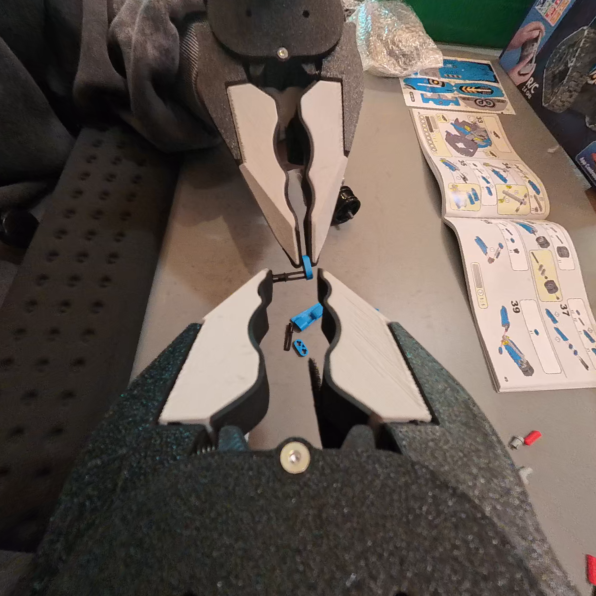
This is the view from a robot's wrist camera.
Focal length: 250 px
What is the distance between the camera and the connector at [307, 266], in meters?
Depth: 0.150 meters.
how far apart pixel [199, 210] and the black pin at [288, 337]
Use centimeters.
I get 16.0 centimeters.
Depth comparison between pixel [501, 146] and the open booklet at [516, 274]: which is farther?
Pixel [501, 146] is the more distant one.
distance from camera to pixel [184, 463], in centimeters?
It's about 5.1 centimeters away.
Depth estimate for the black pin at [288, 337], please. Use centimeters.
21.6 centimeters or so.
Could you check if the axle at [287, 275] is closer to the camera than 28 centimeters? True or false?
true
